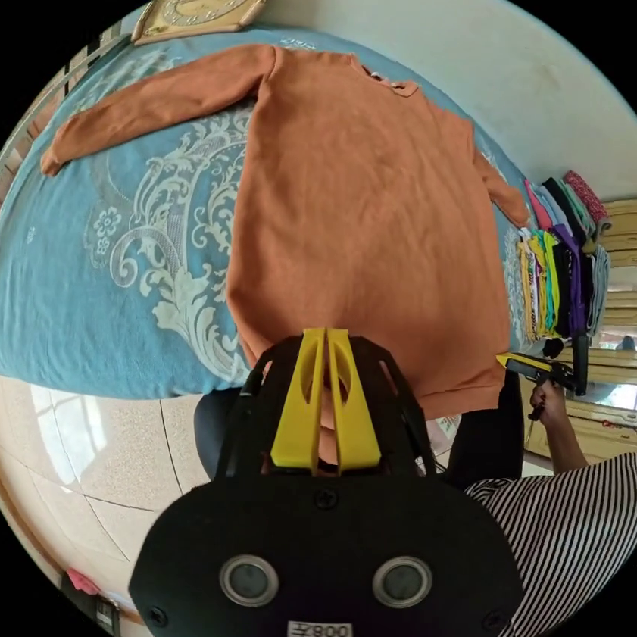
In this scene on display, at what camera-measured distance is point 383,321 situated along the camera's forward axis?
1.077 feet

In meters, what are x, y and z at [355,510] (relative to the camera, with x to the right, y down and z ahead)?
(0.009, 0.049, 0.040)

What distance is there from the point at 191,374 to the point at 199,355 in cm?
2.7

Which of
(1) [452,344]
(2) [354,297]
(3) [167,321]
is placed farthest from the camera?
(1) [452,344]

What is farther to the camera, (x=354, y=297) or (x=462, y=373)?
(x=462, y=373)

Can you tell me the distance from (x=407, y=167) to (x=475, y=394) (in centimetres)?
56.5

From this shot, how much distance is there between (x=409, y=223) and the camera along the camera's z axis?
0.36 metres

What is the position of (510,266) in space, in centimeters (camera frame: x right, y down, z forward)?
(66.4, -19.8, 55.1)

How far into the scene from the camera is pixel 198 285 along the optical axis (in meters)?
0.24

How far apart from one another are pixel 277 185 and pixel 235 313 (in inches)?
7.54

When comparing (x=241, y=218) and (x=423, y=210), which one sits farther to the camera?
(x=423, y=210)

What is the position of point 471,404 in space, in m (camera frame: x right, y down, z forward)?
(0.394, 0.212, 0.431)

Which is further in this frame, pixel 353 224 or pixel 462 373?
pixel 462 373

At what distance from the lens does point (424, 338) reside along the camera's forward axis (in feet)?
1.18

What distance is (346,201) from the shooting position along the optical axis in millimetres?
322

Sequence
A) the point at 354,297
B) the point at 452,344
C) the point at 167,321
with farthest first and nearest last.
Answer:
the point at 452,344
the point at 354,297
the point at 167,321

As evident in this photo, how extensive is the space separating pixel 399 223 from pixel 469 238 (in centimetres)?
23.0

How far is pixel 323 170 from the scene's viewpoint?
1.024ft

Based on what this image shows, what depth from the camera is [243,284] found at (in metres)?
0.25

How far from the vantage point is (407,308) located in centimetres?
34.5

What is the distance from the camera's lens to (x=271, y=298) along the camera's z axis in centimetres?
26.9

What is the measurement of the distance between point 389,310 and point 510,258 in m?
0.65

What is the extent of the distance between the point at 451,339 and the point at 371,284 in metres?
0.22
